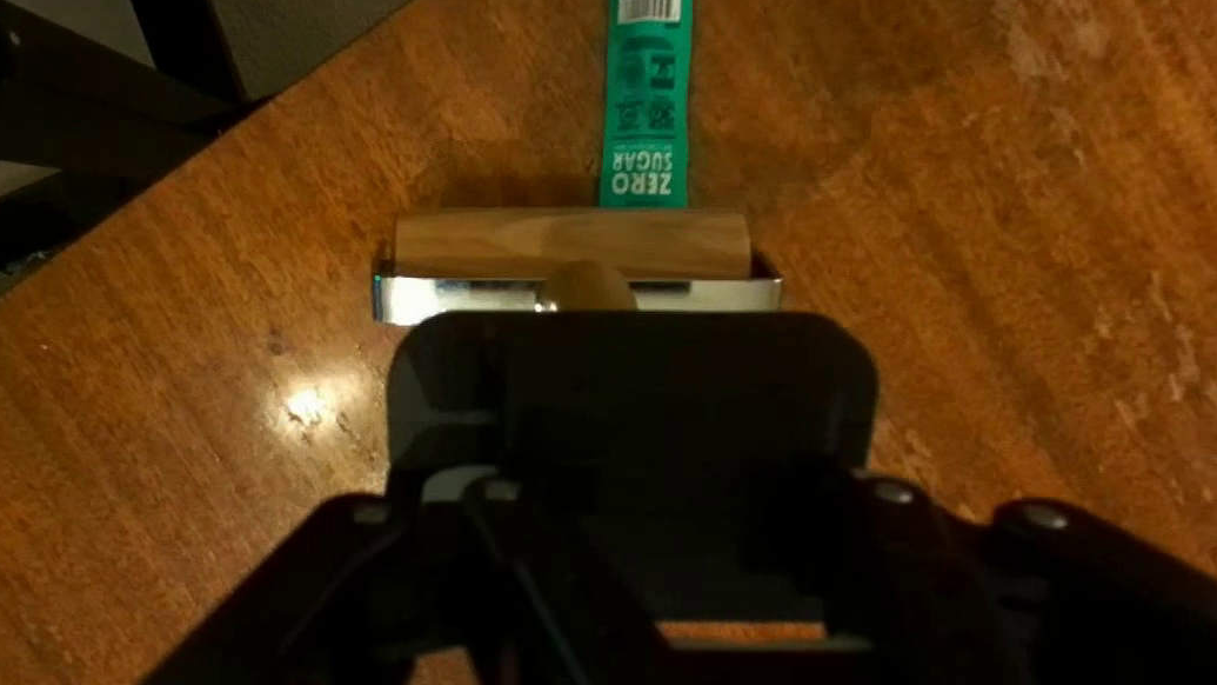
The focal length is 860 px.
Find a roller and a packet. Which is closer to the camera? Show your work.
Roller: at (574, 244), depth: about 25.1 cm
Packet: at (647, 79), depth: about 31.7 cm
Depths: 25.1 < 31.7
Closer to the camera: roller
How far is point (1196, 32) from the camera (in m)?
0.320
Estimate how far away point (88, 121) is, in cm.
59.1
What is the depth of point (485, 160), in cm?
33.5
